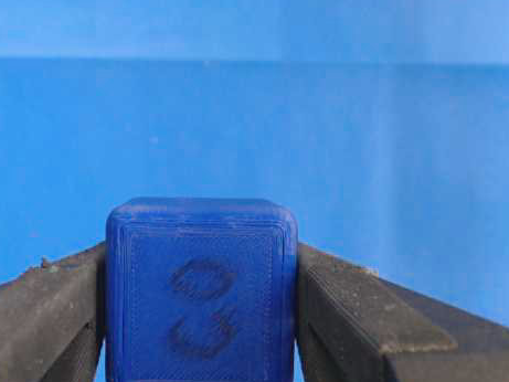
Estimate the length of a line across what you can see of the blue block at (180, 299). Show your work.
Actual span ≈ 3.8 cm
Edges: (105, 299), (294, 299)
Apparent span = 294 - 105 = 189 px
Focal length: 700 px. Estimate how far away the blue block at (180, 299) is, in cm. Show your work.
Depth = focal length × actual span / apparent span = 700 × 3.8 / 189 = 14.1 cm
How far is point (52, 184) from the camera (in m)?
0.35
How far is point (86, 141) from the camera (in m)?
0.34
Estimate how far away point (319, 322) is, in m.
0.13
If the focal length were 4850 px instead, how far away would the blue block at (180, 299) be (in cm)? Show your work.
Depth = focal length × actual span / apparent span = 4850 × 3.8 / 189 = 97.5 cm
